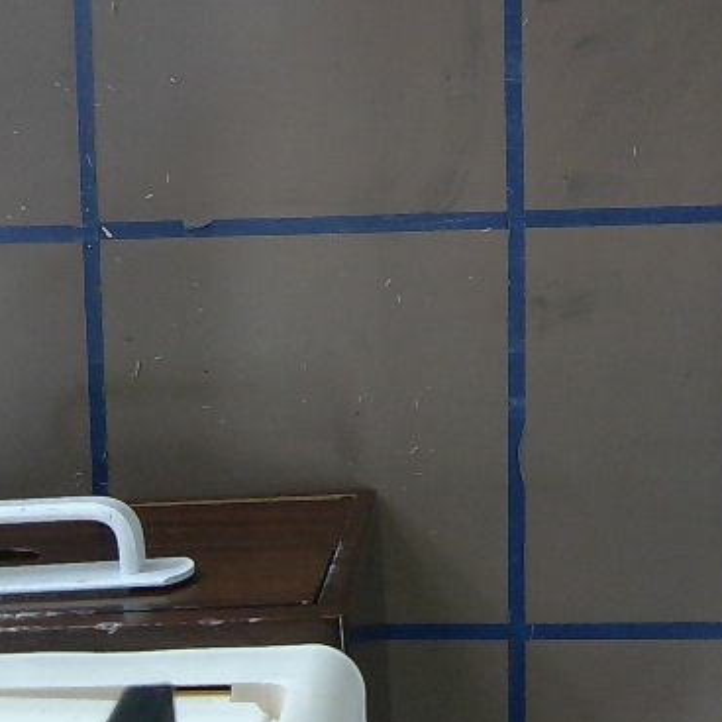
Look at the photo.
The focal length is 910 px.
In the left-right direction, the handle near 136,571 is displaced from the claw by 5in left.
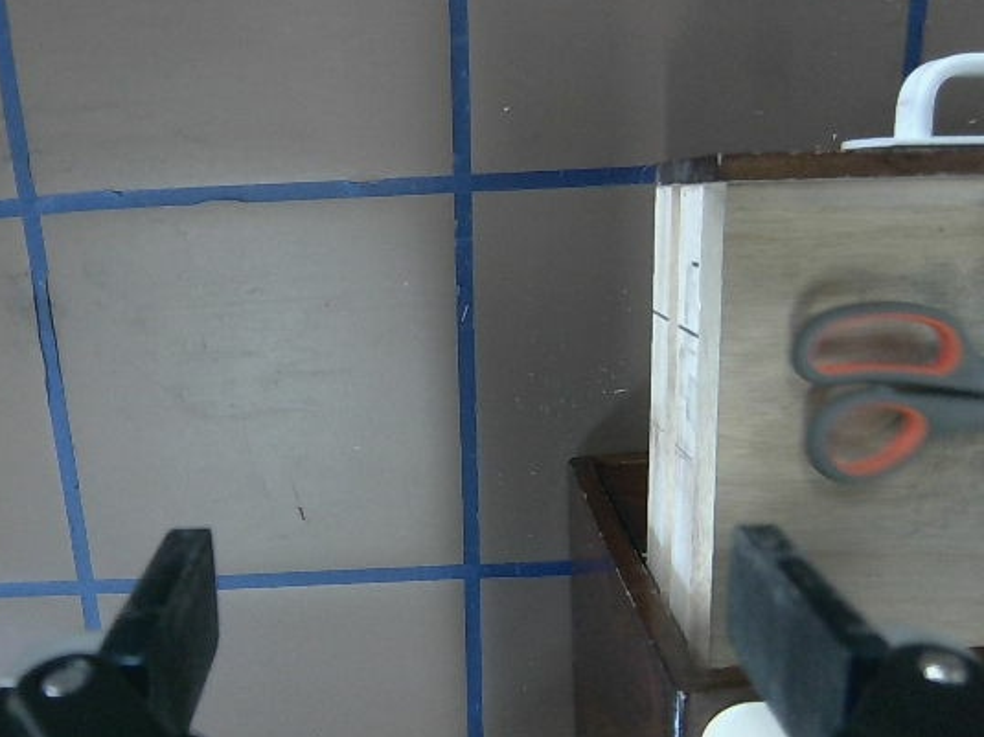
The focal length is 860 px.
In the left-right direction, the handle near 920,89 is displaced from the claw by 7in right.
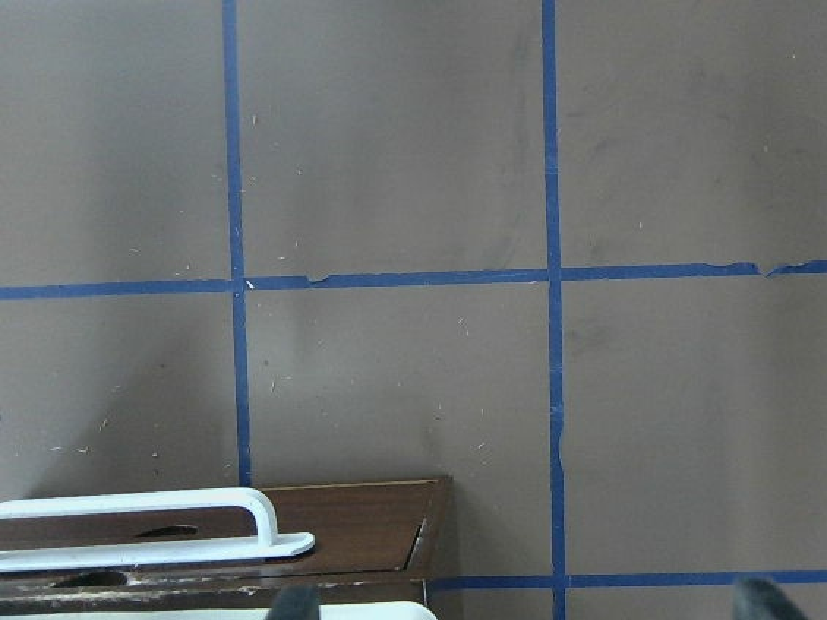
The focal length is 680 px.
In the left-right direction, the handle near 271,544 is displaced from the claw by 5in left.
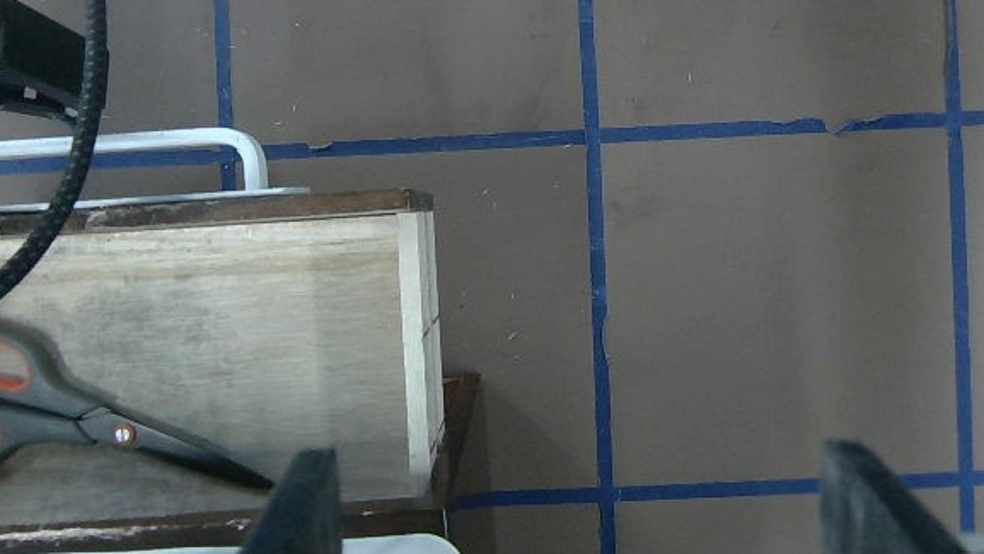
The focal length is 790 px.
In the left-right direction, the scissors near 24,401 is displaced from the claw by 9in left.
